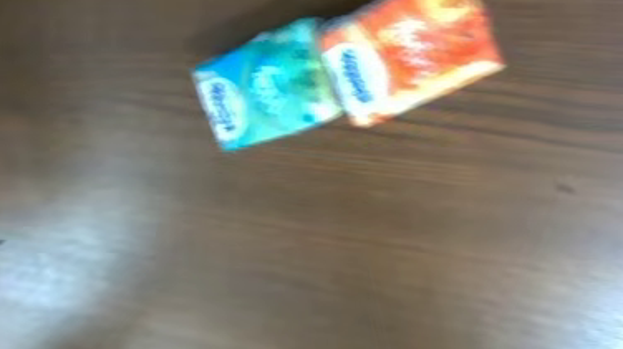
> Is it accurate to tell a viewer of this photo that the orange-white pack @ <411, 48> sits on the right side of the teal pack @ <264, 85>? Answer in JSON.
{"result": "yes"}
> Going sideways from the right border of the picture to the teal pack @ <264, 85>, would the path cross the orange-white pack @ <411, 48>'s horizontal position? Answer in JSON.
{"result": "yes"}
